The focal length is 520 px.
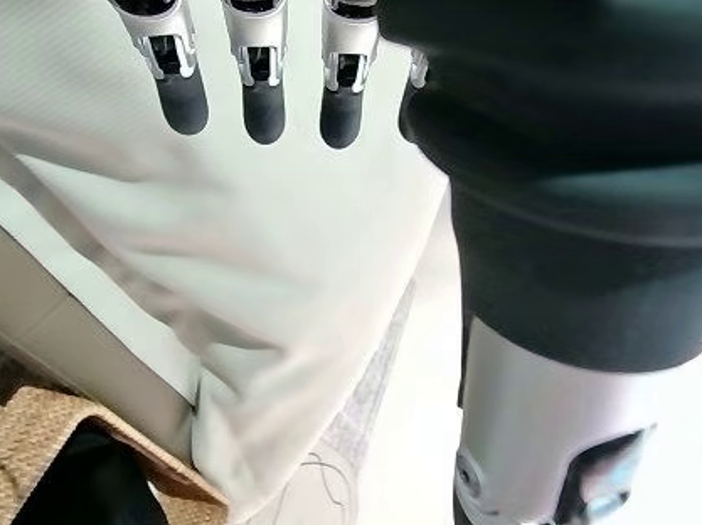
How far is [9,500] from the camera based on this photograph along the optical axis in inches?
16.24

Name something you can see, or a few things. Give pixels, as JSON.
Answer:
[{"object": "beige cover", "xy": [248, 285]}]

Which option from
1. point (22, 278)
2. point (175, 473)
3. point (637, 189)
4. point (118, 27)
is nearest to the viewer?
point (637, 189)

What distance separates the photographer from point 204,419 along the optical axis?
566 mm

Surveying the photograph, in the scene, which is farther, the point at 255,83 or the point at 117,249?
the point at 117,249

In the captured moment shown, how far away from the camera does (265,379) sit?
52.5 cm

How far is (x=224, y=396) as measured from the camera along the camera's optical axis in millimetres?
546

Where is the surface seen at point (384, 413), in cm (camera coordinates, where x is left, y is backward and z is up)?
(-9.2, -147.3, -41.6)

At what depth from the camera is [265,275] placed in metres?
0.448

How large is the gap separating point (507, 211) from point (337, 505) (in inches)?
54.09

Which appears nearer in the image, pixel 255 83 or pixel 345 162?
pixel 255 83

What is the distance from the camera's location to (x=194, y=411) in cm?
57.6

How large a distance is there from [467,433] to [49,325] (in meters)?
0.459

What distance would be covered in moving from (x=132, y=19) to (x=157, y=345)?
45.0 centimetres

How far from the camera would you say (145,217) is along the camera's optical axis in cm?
39.0

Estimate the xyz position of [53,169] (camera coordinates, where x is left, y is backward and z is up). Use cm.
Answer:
(21.7, -35.9, 6.8)

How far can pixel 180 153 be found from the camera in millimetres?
357

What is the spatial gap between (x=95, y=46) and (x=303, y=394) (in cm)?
39.1
